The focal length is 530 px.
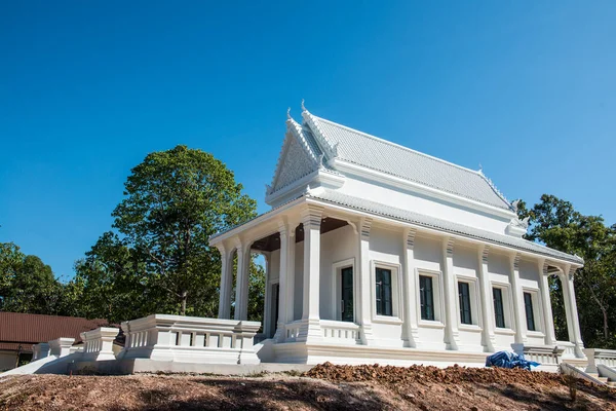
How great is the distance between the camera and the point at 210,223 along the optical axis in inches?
1019

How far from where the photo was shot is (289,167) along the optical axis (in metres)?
19.7

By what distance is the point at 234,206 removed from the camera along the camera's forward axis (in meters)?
26.9

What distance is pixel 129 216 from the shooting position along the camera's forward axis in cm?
2553

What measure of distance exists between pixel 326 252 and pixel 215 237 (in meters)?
4.38

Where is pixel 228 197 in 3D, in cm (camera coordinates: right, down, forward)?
(-410, -40, 2723)

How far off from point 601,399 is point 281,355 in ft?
25.1

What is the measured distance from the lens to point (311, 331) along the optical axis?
13.4 metres

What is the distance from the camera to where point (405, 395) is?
959 centimetres

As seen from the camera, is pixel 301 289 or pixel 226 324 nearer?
pixel 226 324

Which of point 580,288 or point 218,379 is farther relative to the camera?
point 580,288

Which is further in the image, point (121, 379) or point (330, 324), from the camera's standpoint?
point (330, 324)

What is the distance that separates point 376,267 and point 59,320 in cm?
2917

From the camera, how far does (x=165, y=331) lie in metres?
10.6

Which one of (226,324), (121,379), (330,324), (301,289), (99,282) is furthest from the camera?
(99,282)

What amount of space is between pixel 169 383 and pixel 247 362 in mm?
3466

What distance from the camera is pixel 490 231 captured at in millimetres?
22000

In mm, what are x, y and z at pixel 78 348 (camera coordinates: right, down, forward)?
(-7492, 4676, 17250)

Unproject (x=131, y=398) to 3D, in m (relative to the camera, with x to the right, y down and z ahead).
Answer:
(-2.37, 2.60, 7.12)

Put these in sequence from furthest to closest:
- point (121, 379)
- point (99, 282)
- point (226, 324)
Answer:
point (99, 282), point (226, 324), point (121, 379)

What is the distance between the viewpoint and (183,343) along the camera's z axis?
426 inches

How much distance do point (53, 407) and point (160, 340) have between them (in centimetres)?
381

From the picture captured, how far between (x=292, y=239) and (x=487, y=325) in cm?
744
